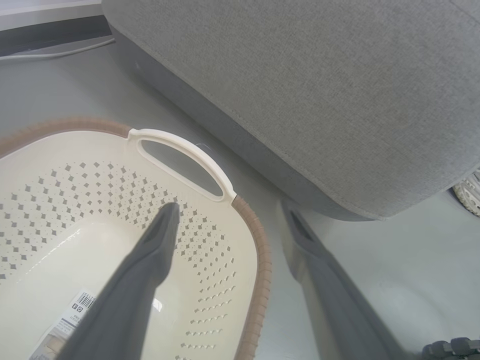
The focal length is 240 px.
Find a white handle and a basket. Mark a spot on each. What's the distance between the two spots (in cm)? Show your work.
White handle: at (159, 136), depth ≈ 20.8 cm
Basket: at (33, 215), depth ≈ 23.0 cm
Gap in the image plane ≈ 15.0 cm
Depth gap = 23.0 − 20.8 = 2.2 cm
Distance = √(gap in the image plane² + depth gap²) = √(15.0² + 2.2²) = 15.2 cm
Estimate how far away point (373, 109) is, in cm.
24.3
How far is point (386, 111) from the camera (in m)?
0.238
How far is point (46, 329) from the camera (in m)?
0.225
